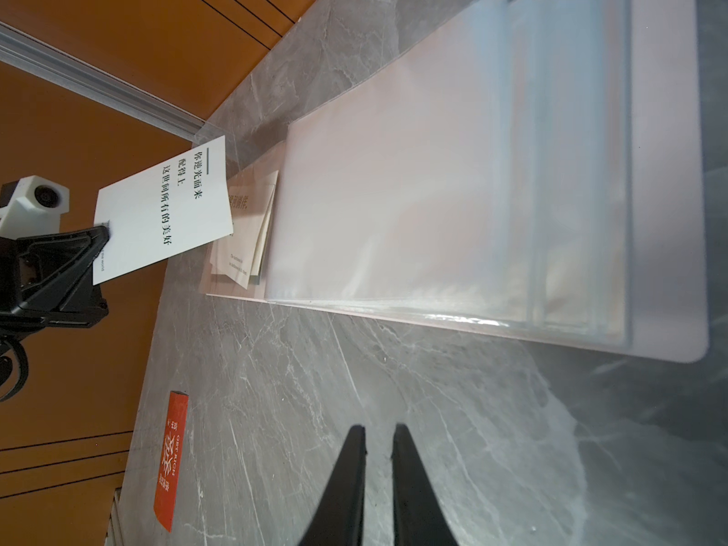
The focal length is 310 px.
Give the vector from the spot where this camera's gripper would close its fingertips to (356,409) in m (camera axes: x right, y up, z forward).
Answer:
(-0.009, -0.029, 0.093)

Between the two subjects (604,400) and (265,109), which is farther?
(265,109)

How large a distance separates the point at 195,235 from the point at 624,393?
0.285m

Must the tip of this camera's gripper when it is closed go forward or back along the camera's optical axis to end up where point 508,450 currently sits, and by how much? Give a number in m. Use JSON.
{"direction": "forward", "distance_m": 0.027}

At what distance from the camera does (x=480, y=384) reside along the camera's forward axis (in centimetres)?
13.6

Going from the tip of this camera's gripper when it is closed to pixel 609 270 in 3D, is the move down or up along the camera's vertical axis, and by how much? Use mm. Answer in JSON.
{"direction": "up", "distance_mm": 50}

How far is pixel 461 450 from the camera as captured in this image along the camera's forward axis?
138 millimetres

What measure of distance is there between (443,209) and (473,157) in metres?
0.026

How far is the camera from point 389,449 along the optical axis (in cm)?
16.6

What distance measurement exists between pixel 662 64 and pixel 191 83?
703 mm

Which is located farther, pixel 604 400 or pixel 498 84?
pixel 498 84

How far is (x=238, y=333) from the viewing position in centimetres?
33.6

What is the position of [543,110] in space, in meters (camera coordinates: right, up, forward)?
(0.076, 0.064, 0.124)

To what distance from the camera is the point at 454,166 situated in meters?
0.148

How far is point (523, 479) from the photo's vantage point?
4.63 inches

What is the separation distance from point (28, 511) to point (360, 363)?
2.523 feet

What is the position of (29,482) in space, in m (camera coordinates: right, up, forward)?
(-0.584, -0.343, 0.567)

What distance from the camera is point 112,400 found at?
63.1 cm

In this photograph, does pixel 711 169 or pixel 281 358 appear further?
pixel 281 358

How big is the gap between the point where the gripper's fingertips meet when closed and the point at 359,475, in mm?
22

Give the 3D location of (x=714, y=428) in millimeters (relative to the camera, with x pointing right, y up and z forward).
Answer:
(101, -42, 84)

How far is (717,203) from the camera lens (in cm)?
9.0

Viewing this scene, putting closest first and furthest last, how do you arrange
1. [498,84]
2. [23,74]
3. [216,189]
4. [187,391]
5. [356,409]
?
[498,84], [356,409], [216,189], [187,391], [23,74]

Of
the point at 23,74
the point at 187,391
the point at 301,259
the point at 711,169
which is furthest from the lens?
the point at 23,74

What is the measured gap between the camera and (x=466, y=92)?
5.84 inches

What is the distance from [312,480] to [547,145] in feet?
0.742

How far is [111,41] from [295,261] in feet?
1.896
